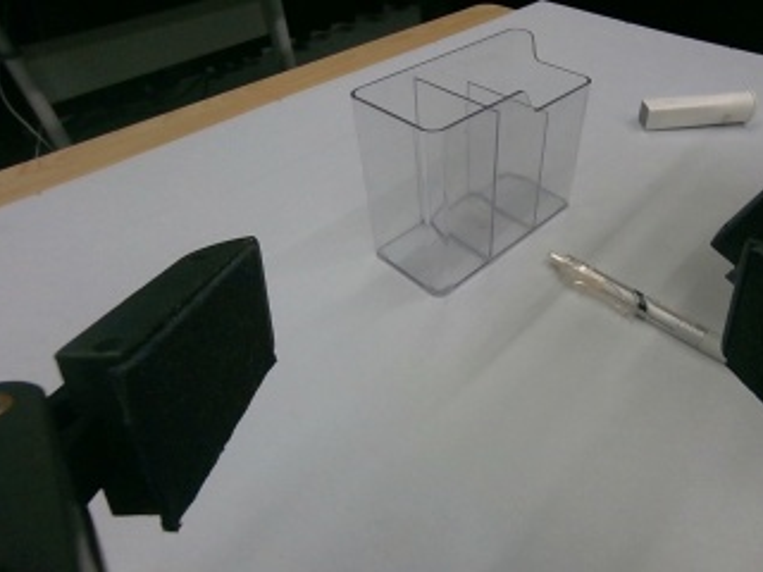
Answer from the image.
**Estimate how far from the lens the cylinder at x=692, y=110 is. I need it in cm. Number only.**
41.6

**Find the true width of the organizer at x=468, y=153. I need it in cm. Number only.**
13.4

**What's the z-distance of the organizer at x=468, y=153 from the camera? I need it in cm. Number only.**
24.4

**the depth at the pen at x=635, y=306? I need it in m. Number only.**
0.279

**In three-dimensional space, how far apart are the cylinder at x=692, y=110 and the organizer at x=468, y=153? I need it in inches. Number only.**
10.4

